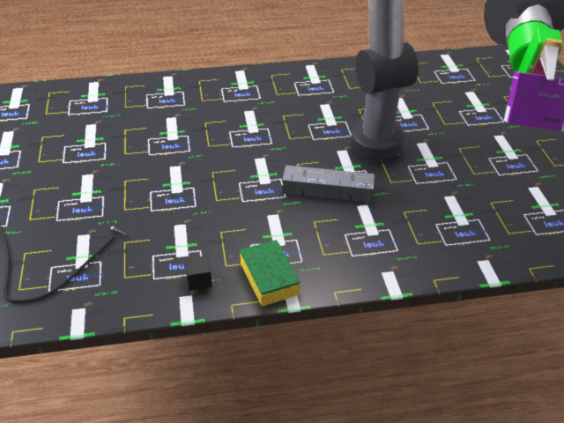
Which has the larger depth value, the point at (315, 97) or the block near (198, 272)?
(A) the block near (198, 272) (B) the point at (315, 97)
B
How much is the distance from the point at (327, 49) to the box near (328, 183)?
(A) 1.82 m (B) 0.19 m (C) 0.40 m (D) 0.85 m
A
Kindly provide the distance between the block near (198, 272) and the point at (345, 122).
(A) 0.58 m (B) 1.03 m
A
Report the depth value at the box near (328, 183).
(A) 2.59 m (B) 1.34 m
B
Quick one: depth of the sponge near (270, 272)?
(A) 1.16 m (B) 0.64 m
A
